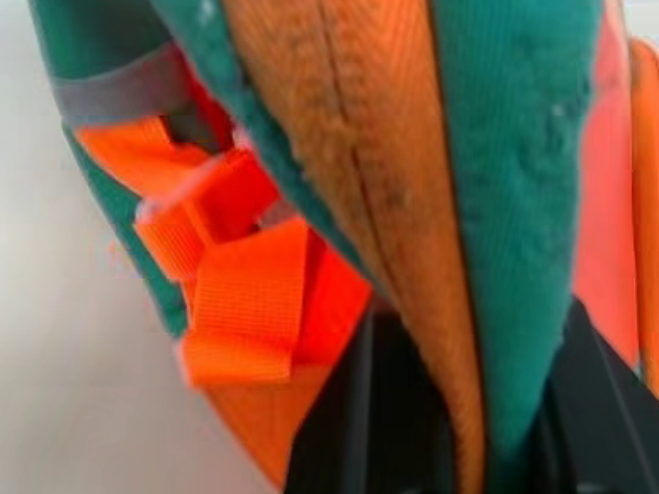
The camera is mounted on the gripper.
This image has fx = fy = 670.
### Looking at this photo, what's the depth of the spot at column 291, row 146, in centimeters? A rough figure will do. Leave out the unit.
6

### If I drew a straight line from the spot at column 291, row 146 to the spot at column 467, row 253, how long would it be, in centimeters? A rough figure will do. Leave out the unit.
2

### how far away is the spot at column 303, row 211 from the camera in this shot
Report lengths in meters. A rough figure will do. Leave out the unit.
0.06

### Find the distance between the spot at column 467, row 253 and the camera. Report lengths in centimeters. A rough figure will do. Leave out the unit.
6

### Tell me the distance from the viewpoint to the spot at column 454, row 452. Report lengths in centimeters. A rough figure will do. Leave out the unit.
6

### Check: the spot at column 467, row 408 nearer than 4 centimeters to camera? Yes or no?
no

